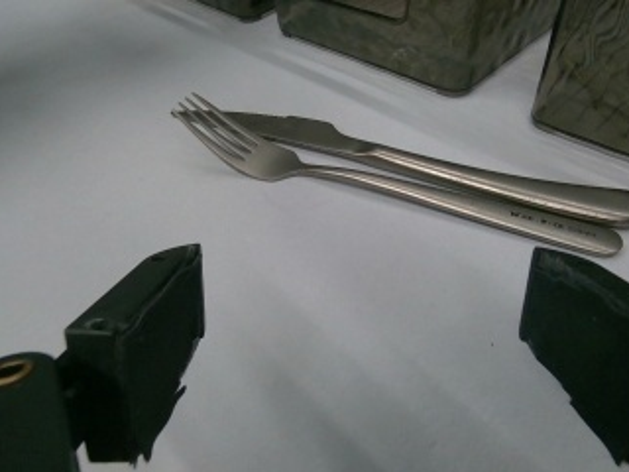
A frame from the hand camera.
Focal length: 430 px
<question>Compute the depth of the surface at (x=350, y=233) in camera coordinates.</question>
<answer>The camera is separated from the surface at (x=350, y=233) by 16.9cm.</answer>
<question>Find the depth of the surface at (x=455, y=443).</question>
<answer>Along the camera's viewing axis, the surface at (x=455, y=443) is 11.4cm out.</answer>
<question>From this vantage point, how far off is the surface at (x=555, y=52)?</question>
<answer>Along the camera's viewing axis, the surface at (x=555, y=52) is 17.3cm out.</answer>
<question>Guess how far the surface at (x=24, y=364) is from the lens.</question>
<answer>The depth of the surface at (x=24, y=364) is 6.4cm.</answer>
<question>Range to the surface at (x=319, y=408)?</question>
<answer>In camera coordinates, the surface at (x=319, y=408) has a depth of 12.6cm.</answer>
<question>Is the surface at (x=486, y=321) nearer than 8cm to the camera or not? Reply YES or NO.</question>
<answer>NO</answer>
<question>i need the depth for the surface at (x=578, y=134)</question>
<answer>The surface at (x=578, y=134) sits 18.4cm from the camera.</answer>
<question>What is the direct line distance between the surface at (x=578, y=134) and the surface at (x=555, y=52)?</question>
<answer>The straight-line distance between the surface at (x=578, y=134) and the surface at (x=555, y=52) is 3.7cm.</answer>
